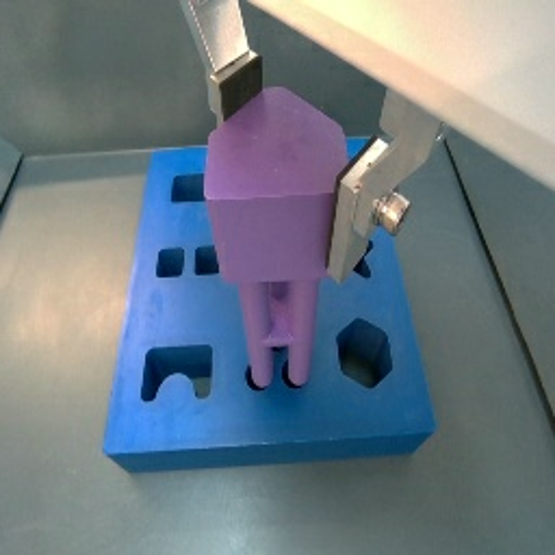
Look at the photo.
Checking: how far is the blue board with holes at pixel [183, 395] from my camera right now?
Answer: 0.240m
